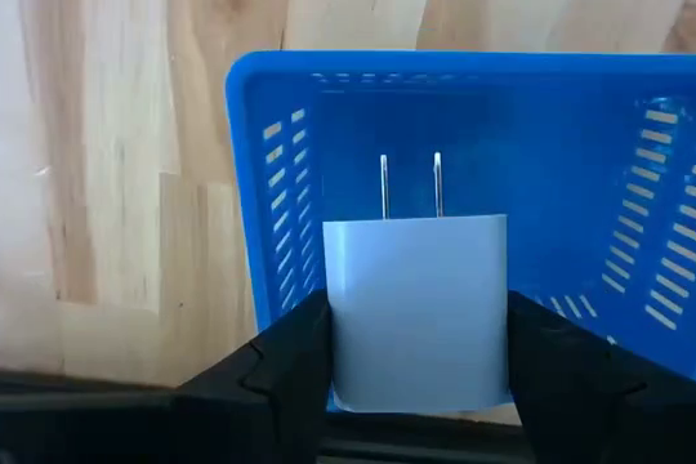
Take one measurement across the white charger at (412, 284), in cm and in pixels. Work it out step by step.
Real span: about 4.1 cm
Edges: (326, 285), (506, 283)
Apparent span = sqrt((506 - 326)^2 + (285 - 283)^2) = 180 px
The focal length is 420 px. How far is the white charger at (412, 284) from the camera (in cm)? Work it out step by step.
Depth = focal length * real span / apparent span = 420 * 4.1 / 180 = 9.6 cm
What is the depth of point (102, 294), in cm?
19.1
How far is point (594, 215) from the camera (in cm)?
19.0
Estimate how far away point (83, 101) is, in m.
0.156
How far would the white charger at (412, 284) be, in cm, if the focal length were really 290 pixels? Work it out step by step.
Depth = focal length * real span / apparent span = 290 * 4.1 / 180 = 6.6 cm
